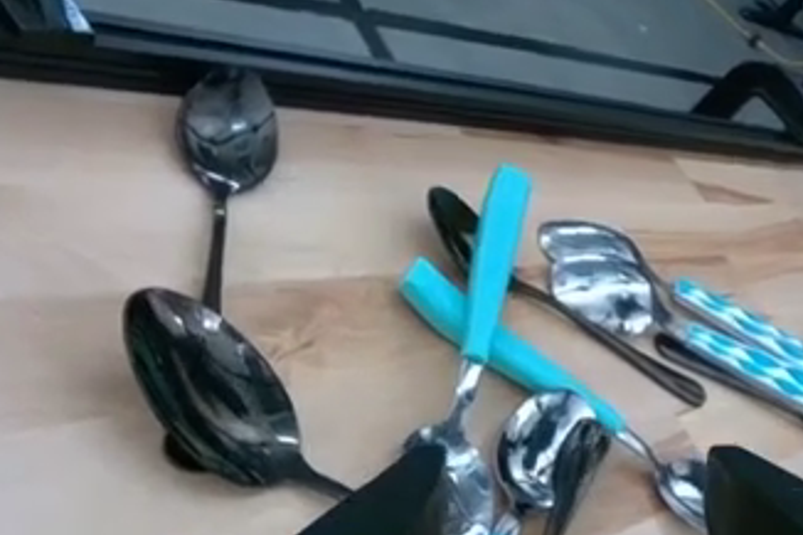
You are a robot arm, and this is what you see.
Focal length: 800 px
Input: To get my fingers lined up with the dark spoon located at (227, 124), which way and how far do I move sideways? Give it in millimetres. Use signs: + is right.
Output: -115
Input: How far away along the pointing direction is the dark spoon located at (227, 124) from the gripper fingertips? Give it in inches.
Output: 8.3
